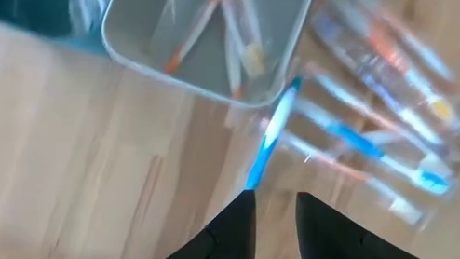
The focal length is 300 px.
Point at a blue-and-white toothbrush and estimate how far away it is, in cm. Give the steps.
Location: (426, 181)
Endpoints: (295, 105), (446, 191)
Apparent span = sqrt((446 - 295)^2 + (191 - 105)^2) = 174 px
Physical span: about 16.0 cm
Depth = focal length * physical span / apparent span = 300 * 16.0 / 174 = 27.6 cm
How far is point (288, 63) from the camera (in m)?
0.28
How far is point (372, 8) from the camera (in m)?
0.29
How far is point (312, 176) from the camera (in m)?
0.30
